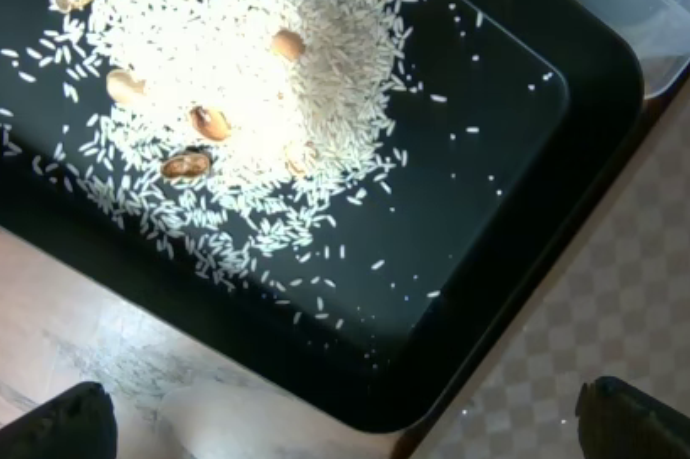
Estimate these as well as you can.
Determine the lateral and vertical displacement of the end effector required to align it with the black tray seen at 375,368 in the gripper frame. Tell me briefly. Shift 16 mm right and 108 mm down.
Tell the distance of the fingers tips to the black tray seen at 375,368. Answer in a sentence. The separation between the fingertips and the black tray seen at 375,368 measures 172 mm.
